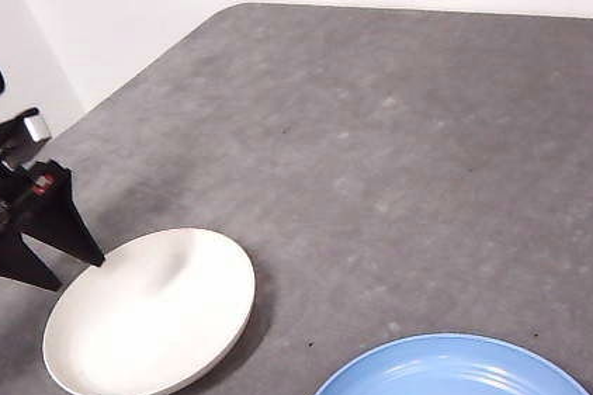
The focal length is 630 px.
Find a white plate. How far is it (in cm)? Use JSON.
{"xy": [149, 321], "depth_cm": 58.3}
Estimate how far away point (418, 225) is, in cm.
56.9
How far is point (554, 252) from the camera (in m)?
0.505
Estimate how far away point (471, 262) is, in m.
0.523
